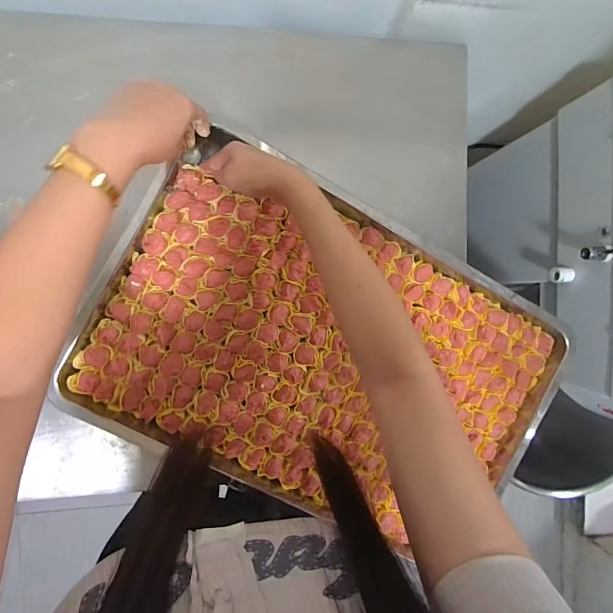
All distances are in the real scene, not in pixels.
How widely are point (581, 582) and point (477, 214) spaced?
1404 mm

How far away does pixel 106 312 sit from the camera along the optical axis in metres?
0.442

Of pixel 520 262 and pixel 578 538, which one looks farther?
pixel 578 538

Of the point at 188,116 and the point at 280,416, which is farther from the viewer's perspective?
the point at 280,416

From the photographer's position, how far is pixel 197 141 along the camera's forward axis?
1.432ft

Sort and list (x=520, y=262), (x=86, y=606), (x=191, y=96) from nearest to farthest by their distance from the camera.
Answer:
(x=86, y=606), (x=191, y=96), (x=520, y=262)

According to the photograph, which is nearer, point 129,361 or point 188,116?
point 188,116

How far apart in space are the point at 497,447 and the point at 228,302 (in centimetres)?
42.3

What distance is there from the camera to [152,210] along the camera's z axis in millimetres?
443

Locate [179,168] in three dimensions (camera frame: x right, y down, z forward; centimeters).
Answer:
(-15.2, -16.6, 44.3)

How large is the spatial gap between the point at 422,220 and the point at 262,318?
0.278 meters

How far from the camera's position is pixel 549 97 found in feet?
2.429

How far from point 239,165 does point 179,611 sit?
35.3 cm

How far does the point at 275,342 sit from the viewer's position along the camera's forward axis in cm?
47.3

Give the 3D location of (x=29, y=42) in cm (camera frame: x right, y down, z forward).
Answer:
(-33.4, -31.9, 44.5)

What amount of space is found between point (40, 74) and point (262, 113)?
0.281m

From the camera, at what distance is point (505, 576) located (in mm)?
210

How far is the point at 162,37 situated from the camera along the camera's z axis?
476 millimetres

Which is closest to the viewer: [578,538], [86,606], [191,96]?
[86,606]

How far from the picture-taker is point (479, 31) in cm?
54.6

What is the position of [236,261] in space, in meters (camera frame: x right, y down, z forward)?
(-0.089, -0.057, 0.466)

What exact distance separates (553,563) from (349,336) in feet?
5.477

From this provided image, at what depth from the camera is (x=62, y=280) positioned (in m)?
0.262
